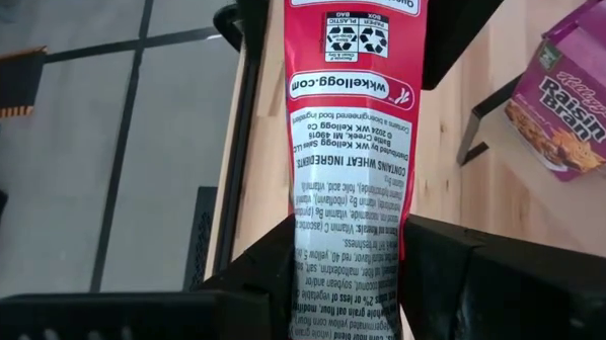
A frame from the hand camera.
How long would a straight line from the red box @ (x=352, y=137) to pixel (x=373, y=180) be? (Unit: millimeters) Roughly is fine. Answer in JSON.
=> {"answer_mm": 12}
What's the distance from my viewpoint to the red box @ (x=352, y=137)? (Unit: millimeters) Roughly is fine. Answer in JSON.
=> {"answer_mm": 83}
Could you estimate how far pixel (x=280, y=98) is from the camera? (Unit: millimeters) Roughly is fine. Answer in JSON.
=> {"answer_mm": 559}
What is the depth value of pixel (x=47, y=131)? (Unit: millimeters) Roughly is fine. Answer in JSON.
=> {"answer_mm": 2209}
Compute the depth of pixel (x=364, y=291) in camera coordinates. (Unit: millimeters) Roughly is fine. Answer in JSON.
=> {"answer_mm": 78}
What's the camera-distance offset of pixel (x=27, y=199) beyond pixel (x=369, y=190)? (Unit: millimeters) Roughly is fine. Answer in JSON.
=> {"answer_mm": 2021}
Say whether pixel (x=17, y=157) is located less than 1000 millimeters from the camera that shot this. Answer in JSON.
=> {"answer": false}
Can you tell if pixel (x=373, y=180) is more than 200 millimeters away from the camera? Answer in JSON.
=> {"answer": false}
